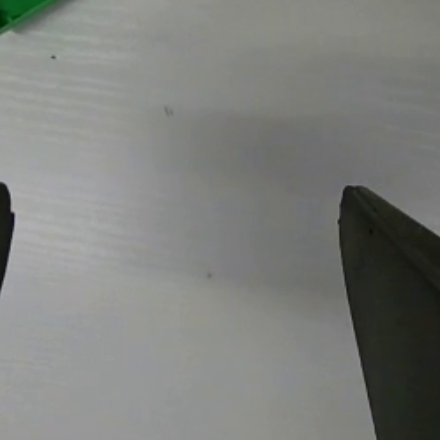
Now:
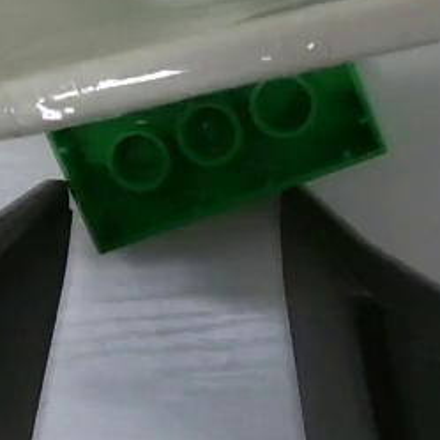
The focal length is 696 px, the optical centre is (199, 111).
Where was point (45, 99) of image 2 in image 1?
moved
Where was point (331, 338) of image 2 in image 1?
on the gripper
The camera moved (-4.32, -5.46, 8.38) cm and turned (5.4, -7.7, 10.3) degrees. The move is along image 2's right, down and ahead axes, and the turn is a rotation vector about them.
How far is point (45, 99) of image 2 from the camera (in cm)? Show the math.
Same point in image 1: it moved, so can't triangulate
Depth ≈ 6.5 cm
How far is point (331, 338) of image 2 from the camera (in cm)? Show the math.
Same point in image 1: it moves with the camera, so can't triangulate
Depth ≈ 8.6 cm
